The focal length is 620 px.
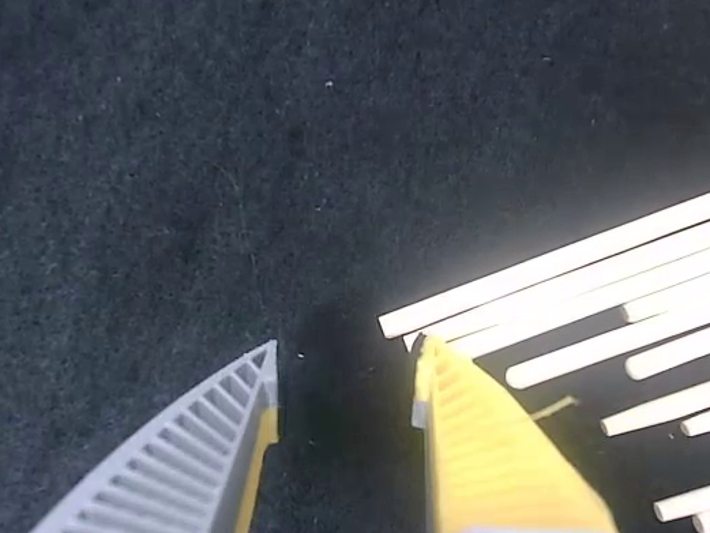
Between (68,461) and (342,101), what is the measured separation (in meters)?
0.10

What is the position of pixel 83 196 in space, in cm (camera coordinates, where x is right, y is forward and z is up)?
(-6.0, 13.7, 1.5)

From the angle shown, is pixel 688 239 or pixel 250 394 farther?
pixel 688 239

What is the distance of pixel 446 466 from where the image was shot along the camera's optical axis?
9.6 centimetres

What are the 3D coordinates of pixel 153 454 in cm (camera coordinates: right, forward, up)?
(-3.1, 9.6, -2.9)

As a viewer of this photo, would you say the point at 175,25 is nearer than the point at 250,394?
No

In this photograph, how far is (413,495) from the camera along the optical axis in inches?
5.70

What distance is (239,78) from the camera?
0.14 metres

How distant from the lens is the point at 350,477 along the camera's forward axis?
144 mm

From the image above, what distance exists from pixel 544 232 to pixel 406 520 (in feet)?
0.24

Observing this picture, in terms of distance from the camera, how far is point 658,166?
0.486 ft

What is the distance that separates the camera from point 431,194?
144 mm

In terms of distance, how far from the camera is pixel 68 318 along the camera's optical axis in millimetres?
138

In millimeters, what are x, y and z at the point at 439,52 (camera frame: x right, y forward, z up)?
(19, 143, 49)

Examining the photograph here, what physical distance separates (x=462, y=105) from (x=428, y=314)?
49mm

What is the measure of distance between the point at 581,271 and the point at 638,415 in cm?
3.7

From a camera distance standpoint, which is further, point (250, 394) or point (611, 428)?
point (611, 428)

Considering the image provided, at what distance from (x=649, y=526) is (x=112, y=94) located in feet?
0.52

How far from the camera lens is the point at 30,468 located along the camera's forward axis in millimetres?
138

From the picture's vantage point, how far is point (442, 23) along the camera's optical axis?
0.14 meters
